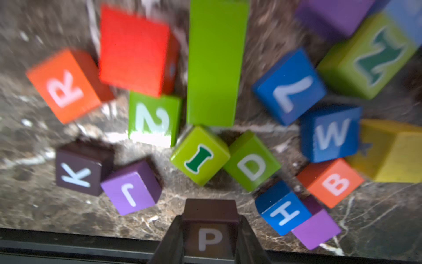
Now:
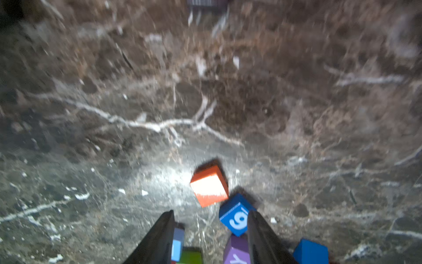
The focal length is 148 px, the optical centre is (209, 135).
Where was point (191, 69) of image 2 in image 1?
out of view
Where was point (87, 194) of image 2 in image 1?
out of view
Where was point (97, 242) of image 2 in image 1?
out of view
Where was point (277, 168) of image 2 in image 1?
out of view
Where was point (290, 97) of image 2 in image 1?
out of view
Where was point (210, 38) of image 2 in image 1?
out of view
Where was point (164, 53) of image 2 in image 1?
out of view
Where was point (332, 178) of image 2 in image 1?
out of view
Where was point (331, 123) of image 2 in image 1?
out of view
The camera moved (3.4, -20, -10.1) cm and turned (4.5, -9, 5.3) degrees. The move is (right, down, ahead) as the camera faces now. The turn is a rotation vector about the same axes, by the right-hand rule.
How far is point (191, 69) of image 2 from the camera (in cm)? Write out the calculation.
Match in image 1: out of view, so can't triangulate
Depth ≈ 13.4 cm
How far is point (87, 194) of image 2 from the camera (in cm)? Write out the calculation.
Match in image 1: out of view, so can't triangulate
Depth ≈ 18.5 cm
